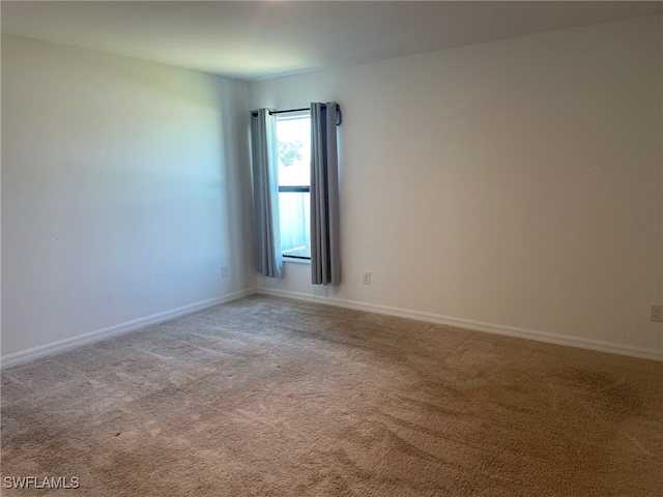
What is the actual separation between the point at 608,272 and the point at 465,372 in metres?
1.31

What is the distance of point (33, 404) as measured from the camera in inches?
110

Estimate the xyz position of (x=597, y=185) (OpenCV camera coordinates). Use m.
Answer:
(1.91, -0.45, 3.34)

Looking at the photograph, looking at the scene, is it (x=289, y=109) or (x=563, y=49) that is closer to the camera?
(x=563, y=49)

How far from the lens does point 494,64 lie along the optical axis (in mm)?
3646

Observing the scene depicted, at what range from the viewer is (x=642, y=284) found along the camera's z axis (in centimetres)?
326

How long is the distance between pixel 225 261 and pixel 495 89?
123 inches

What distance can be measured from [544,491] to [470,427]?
53cm

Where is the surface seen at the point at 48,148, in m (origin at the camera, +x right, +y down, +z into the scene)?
(-2.14, -0.75, 3.51)

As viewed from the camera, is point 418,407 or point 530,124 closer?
point 418,407

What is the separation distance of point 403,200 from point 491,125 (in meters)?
0.98

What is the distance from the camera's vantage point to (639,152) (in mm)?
3182

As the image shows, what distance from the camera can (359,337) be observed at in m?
3.85

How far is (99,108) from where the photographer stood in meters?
3.81

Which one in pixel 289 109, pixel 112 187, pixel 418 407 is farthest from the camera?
pixel 289 109

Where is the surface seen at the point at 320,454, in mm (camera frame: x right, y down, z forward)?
(-52, 986, 2232)

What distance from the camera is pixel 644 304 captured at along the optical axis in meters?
3.27

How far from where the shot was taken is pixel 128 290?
411 centimetres

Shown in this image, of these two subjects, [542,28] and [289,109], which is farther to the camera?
[289,109]

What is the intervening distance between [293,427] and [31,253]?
7.98 ft

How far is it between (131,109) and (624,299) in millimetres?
4197

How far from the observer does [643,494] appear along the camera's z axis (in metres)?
1.92

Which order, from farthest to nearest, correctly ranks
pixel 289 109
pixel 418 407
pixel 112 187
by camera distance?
pixel 289 109, pixel 112 187, pixel 418 407
